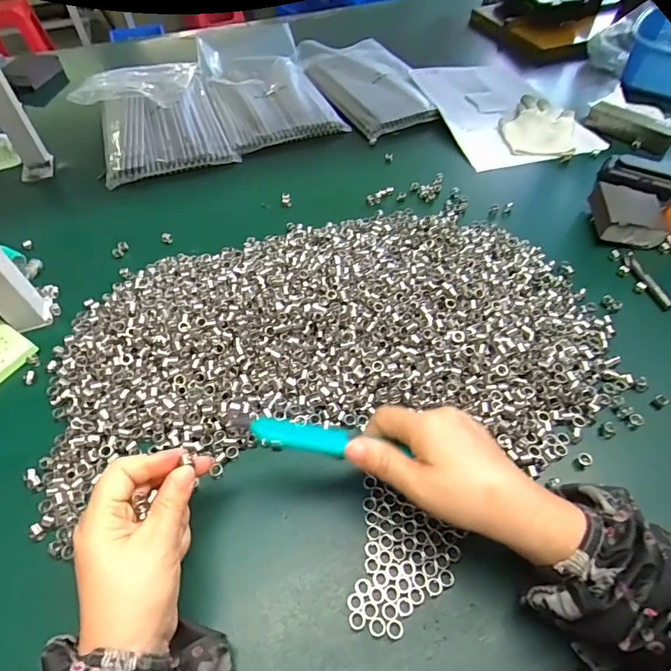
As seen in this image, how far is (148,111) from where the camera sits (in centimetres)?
70.1

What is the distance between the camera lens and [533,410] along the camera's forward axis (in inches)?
14.39

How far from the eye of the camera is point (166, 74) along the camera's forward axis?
0.763 m

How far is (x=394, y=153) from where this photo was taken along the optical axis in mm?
654

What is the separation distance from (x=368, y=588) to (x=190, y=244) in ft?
1.385

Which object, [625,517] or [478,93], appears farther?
[478,93]

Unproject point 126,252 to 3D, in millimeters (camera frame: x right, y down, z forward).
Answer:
(-253, -100, 518)

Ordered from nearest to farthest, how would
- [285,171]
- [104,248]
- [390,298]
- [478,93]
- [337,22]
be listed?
[390,298]
[104,248]
[285,171]
[478,93]
[337,22]

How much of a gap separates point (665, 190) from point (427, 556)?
491 mm

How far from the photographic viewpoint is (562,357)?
0.387 m

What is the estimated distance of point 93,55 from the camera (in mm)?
907

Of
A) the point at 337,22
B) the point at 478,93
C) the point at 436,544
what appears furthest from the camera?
the point at 337,22

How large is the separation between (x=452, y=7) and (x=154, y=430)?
4.536 feet

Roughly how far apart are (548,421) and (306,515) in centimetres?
21.2

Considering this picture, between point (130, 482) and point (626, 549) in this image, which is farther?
point (130, 482)

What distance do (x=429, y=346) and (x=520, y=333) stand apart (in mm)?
87

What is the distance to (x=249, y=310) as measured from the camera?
0.413m

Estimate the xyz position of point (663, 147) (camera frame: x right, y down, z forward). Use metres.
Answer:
(0.476, -0.272, 0.624)

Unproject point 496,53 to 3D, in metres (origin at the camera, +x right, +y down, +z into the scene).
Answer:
(0.343, -0.602, 0.917)

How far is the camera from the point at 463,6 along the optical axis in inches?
45.62

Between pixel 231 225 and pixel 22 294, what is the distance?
23.7 cm

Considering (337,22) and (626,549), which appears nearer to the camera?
(626,549)

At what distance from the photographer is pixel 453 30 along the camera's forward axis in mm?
1205
